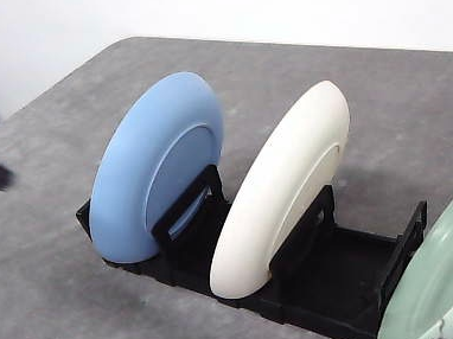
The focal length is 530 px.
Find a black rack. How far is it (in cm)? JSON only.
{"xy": [336, 274], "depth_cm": 49.8}
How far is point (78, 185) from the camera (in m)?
0.737
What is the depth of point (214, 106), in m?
0.519
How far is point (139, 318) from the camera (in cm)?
53.0
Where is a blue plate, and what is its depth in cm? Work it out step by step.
Location: (167, 138)
Edges: (97, 250), (207, 84)
Apparent span = √((207 − 97)² + (250 − 84)²) = 199 px
True span ≈ 18.4 cm
Distance = focal length × true span / apparent span = 530 × 18.4 / 199 = 49.0 cm
